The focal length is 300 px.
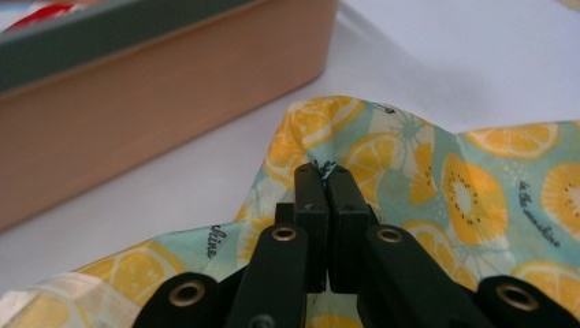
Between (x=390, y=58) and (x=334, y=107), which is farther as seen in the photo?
(x=390, y=58)

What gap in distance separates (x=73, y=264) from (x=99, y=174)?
4.5 cm

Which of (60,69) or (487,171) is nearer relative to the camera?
(60,69)

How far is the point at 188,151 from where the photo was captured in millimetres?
175

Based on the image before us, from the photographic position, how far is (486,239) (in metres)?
0.126

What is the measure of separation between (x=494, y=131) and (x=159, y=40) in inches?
6.77

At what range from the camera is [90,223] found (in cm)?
15.4

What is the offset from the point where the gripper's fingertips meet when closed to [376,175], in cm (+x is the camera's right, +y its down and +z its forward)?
(3.0, -0.1, 2.0)

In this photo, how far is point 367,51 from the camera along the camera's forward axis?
22.0cm

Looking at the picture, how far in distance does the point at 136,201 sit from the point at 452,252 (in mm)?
154

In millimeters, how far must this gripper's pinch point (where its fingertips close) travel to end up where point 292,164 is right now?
10

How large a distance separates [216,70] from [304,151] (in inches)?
2.53

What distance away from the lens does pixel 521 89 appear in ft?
0.657

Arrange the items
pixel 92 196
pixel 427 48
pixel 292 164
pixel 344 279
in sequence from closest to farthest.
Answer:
pixel 344 279, pixel 292 164, pixel 92 196, pixel 427 48

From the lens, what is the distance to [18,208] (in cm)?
14.0

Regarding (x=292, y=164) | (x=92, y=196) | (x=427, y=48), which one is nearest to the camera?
(x=292, y=164)

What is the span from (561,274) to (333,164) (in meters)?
0.097

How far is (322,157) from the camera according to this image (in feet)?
0.352

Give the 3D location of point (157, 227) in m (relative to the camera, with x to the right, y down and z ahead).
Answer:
(-0.068, 0.033, 0.153)

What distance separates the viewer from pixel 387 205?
0.432ft

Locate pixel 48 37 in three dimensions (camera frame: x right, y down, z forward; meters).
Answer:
(-0.074, -0.039, 0.090)

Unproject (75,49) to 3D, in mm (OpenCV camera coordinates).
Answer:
(-70, -37, 96)

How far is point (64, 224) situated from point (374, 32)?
0.240 meters

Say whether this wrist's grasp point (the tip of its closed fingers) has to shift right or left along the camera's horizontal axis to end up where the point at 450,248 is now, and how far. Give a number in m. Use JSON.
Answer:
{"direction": "right", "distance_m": 0.057}

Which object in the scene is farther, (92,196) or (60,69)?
(92,196)

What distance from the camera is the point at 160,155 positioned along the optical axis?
172 mm

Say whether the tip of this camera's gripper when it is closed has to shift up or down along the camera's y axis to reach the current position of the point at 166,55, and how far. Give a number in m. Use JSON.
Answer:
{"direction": "up", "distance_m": 0.051}
